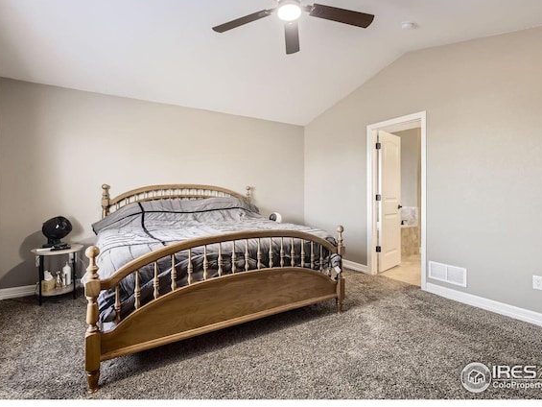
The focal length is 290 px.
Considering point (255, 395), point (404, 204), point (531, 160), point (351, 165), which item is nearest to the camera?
point (255, 395)

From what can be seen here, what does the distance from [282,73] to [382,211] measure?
219 centimetres

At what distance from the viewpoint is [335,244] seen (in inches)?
107

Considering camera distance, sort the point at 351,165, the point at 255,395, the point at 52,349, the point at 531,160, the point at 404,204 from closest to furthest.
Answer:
1. the point at 255,395
2. the point at 52,349
3. the point at 531,160
4. the point at 351,165
5. the point at 404,204

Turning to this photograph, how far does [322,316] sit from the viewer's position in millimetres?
2587

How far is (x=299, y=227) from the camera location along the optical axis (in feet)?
9.71

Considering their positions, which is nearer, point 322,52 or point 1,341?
point 1,341

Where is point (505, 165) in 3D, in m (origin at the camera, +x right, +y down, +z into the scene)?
(2.12, -0.34, 2.65)

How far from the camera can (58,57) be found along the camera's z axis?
2.88 metres

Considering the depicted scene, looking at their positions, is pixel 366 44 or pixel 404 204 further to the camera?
pixel 404 204

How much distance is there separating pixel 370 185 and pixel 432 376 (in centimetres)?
254

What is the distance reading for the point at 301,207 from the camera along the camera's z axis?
16.6 ft

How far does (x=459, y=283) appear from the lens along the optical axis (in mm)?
3002

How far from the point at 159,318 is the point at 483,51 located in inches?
141

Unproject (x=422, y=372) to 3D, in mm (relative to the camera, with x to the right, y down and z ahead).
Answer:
(911, 1020, 1747)

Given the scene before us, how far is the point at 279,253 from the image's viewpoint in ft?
7.74

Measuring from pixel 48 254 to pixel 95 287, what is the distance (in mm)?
1814

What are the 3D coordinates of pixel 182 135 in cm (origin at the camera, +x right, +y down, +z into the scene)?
(-121, -93, 403)

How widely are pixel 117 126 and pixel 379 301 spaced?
3634mm

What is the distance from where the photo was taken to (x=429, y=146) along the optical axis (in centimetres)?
325

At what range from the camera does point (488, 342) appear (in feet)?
6.99

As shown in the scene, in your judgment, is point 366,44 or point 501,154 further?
point 366,44

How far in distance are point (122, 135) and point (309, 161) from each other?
284cm
